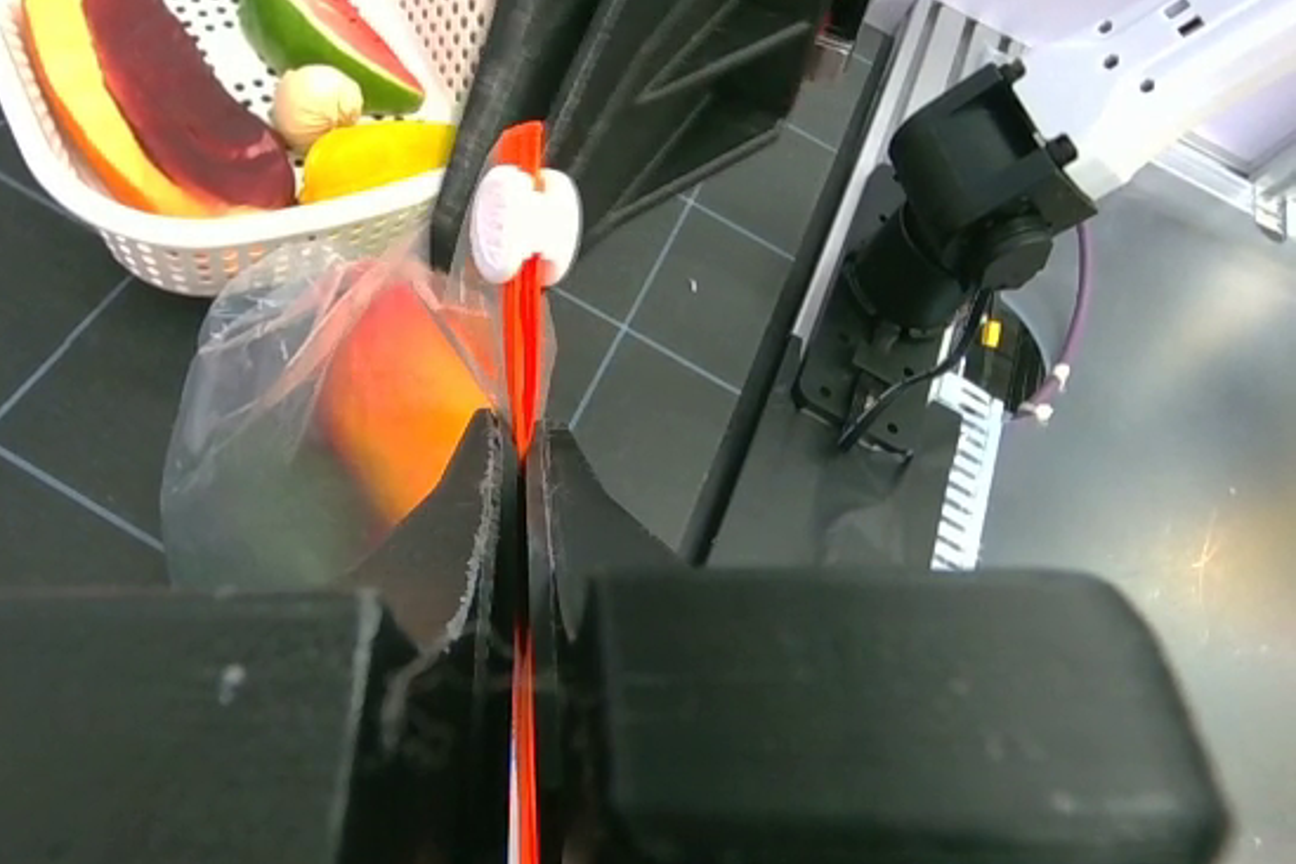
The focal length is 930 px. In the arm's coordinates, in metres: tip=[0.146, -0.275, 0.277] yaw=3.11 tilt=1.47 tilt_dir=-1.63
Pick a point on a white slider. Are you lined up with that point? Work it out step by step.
White slider: at (518, 223)
Going straight down, the gripper lands at: (522, 437)
Gap right in the picture ~ -0.008 m
Gap up in the picture ~ 0.012 m
Picture right, in the arm's axes = (cos(yaw), sin(yaw)) = (cos(3.11), sin(3.11)) = (-1.000, 0.032)
Picture up, in the arm's axes = (-sin(yaw), cos(yaw)) = (-0.032, -1.000)
Move = gap right * picture right + gap up * picture up = -0.008 * (-1.000, 0.032) + 0.012 * (-0.032, -1.000) = (0.008, -0.012) m
Target = tip + move = (0.146, -0.275) + (0.008, -0.012) = (0.154, -0.287) m
Distance to move = sqrt(0.008**2 + (-0.012)**2) = 0.014 m
Lined up (within 0.02 m)? 0.014 < 0.02, so yes
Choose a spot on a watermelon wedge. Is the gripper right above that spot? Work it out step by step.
Watermelon wedge: at (296, 12)
Going straight down, the gripper lands at: (522, 437)
Gap right in the picture ~ -0.081 m
Gap up in the picture ~ 0.338 m
Picture right, in the arm's axes = (cos(yaw), sin(yaw)) = (cos(3.11), sin(3.11)) = (-1.000, 0.032)
Picture up, in the arm's axes = (-sin(yaw), cos(yaw)) = (-0.032, -1.000)
Move = gap right * picture right + gap up * picture up = -0.081 * (-1.000, 0.032) + 0.338 * (-0.032, -1.000) = (0.070, -0.341) m
Target = tip + move = (0.146, -0.275) + (0.070, -0.341) = (0.216, -0.616) m
Distance to move = sqrt(0.070**2 + (-0.341)**2) = 0.348 m
Lined up (within 0.02 m)? 0.348 >= 0.02, so no
